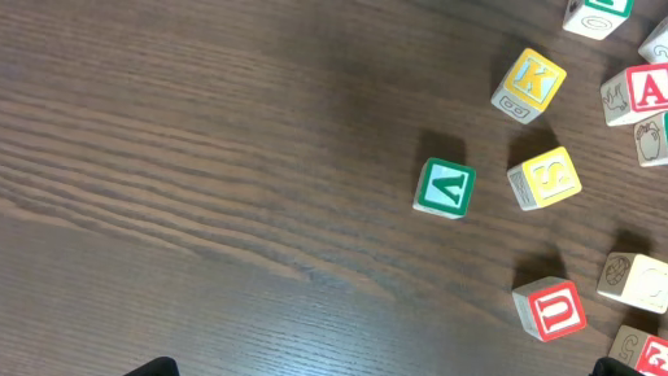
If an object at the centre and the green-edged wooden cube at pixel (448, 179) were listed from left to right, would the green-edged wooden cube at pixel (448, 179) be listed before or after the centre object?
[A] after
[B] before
A
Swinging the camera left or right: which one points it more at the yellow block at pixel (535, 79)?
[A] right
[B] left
A
